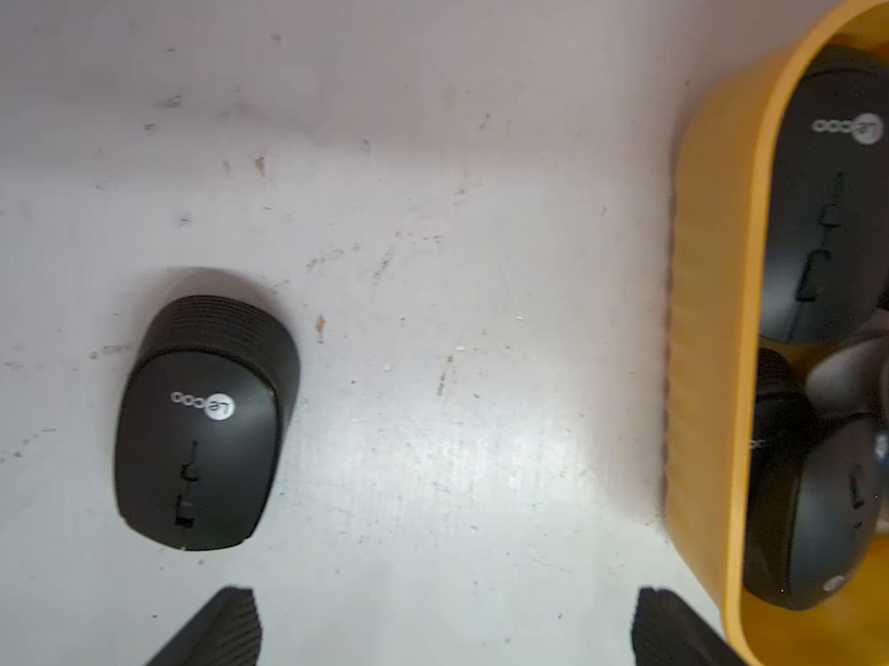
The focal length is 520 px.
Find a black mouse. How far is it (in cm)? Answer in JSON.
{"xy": [205, 432], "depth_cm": 18.4}
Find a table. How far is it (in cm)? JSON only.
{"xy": [460, 231], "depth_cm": 21.3}
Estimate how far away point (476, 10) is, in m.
0.196
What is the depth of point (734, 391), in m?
0.180
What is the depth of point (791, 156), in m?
0.170
